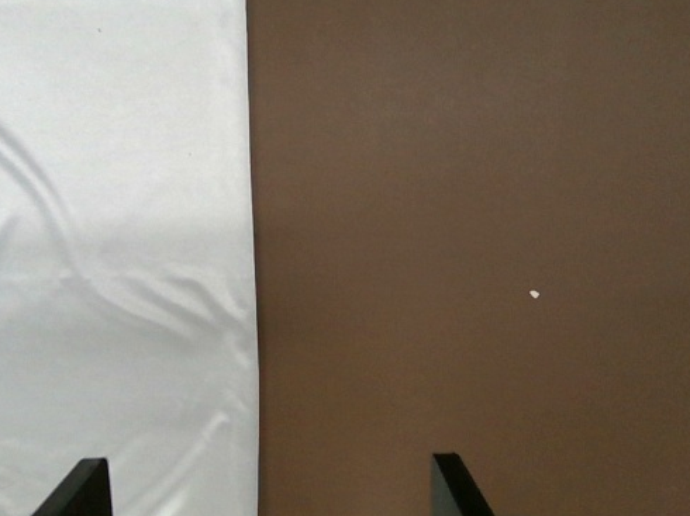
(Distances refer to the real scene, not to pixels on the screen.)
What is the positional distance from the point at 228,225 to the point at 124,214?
11.2 centimetres

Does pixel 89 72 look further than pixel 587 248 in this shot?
No

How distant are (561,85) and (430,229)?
0.193 meters

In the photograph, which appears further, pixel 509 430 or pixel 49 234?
pixel 509 430

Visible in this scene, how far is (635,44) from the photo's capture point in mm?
558

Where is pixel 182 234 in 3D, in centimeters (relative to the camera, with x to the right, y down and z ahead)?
(-17.3, -2.5, 57.1)

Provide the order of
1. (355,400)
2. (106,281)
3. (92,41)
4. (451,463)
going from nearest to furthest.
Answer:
1. (451,463)
2. (92,41)
3. (106,281)
4. (355,400)

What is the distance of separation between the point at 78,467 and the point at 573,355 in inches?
22.59

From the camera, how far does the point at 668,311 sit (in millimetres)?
611

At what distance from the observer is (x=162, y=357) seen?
1.957 ft

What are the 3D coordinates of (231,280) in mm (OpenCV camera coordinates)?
(-123, 24, 583)

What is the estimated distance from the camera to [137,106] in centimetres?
54.5

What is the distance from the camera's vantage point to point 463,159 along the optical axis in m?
0.571

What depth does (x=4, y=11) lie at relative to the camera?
0.521 meters

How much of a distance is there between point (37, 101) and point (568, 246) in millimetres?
574

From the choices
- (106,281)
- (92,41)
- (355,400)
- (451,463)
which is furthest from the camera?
(355,400)

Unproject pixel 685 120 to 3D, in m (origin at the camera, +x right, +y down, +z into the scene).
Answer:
(0.344, -0.140, 0.574)

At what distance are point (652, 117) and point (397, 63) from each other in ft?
0.869

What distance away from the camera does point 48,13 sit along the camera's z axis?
1.718 feet

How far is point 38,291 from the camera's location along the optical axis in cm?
57.6

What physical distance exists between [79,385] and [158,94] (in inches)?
13.26

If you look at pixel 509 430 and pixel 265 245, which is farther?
pixel 509 430

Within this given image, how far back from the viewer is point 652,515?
0.658 m
